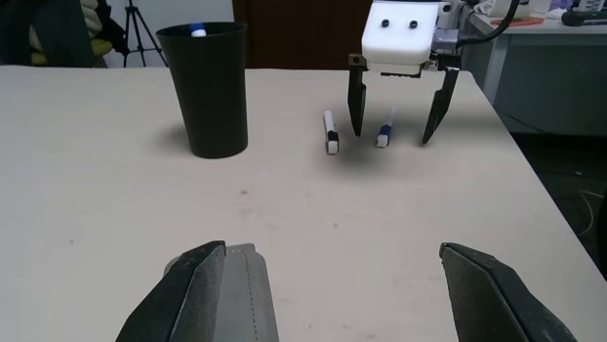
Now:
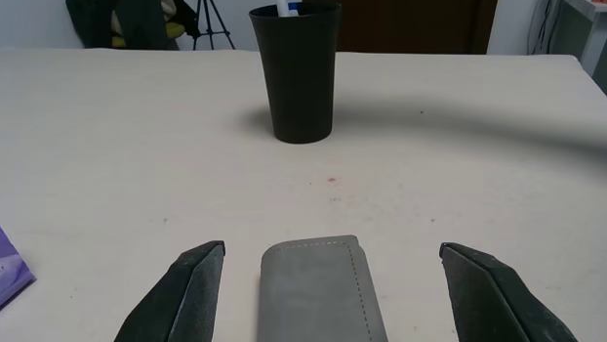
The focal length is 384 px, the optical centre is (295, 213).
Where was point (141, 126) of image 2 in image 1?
[52, 146]
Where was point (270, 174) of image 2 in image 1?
[184, 189]
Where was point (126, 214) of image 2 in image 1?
[29, 237]
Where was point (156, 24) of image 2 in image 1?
[80, 41]
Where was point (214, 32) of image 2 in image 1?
[145, 49]
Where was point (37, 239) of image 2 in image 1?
out of view
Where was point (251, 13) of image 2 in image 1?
[158, 33]
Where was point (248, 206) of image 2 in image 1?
[159, 222]
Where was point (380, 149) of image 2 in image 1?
[292, 161]
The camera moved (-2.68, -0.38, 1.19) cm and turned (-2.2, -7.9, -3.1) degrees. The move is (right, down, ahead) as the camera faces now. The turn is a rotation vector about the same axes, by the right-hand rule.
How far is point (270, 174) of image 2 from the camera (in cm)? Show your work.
In image 1: (184, 189)
Lens distortion: small
Corrected for the turn = (184, 189) rotated by (2.2, 7.9, 3.1) degrees = (241, 171)
Shift in x = 241 - 270 = -29 px
Pixels from centre = 241 - 295 = -54 px
Depth = (focal length * move right - pixels from centre * move ahead) / shift = (384 * (-2.68) - (-54) * 1.19) / (-29) = (-1029.12 - (-64.26)) / (-29) = -964.86 / (-29) = 33.3 cm
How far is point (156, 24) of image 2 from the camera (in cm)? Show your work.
In image 1: (80, 41)
Lens distortion: small
Corrected for the turn = (80, 41) rotated by (2.2, 7.9, 3.1) degrees = (151, 25)
Shift in x = 151 - 156 = -5 px, too small to triangulate
Depth by eye ~ 150.1 cm
